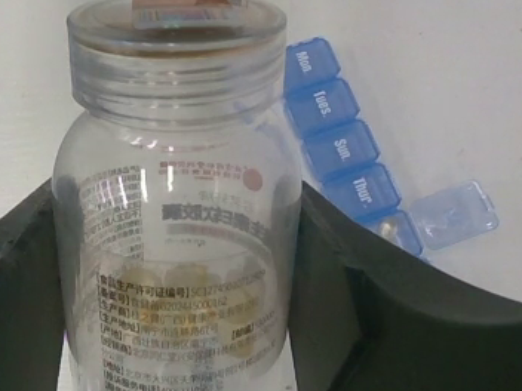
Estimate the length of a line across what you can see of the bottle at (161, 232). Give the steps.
Actual size ≈ 4.7 cm
Endpoints: (57, 232), (295, 232)
Size in pixels = 295 - 57 = 238 px
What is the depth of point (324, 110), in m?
0.342
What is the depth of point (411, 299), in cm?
7.2
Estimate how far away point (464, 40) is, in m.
0.379
